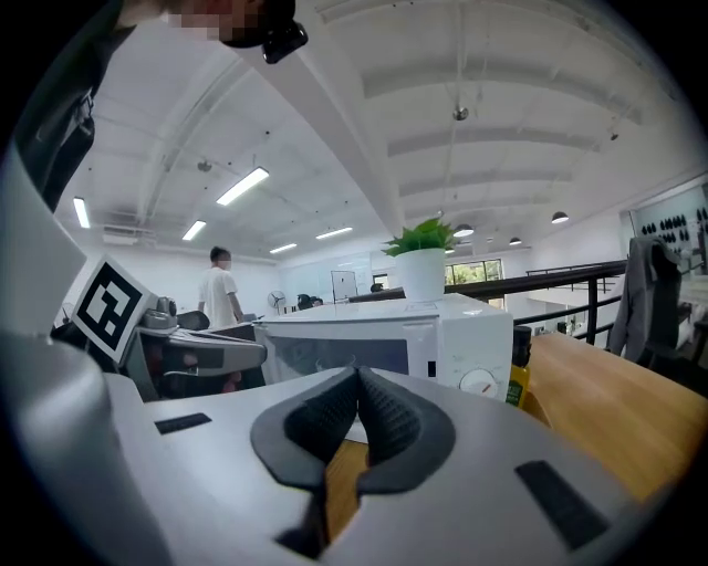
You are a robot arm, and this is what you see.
the surface at (358, 159) depth from viewpoint	1.29 meters
the surface at (389, 329)/the surface at (474, 171) farther from lens	the surface at (474, 171)
the surface at (261, 240) depth beyond the surface at (258, 349)	5.72 meters
closer to viewer the surface at (405, 145) vs the surface at (407, 251)	the surface at (407, 251)
straight-line distance the surface at (358, 159) to the surface at (389, 329)	1.59 meters
